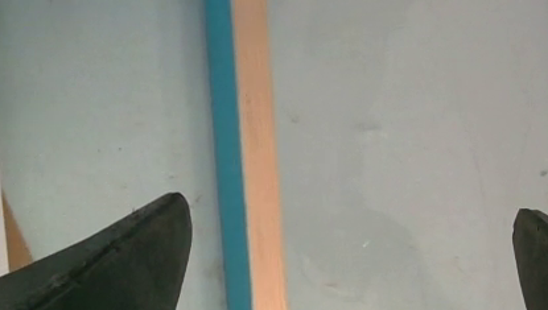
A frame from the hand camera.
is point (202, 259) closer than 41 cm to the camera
yes
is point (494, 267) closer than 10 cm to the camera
no
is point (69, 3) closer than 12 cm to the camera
no
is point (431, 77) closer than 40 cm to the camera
yes
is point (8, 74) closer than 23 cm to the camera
yes
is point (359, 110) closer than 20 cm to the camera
no
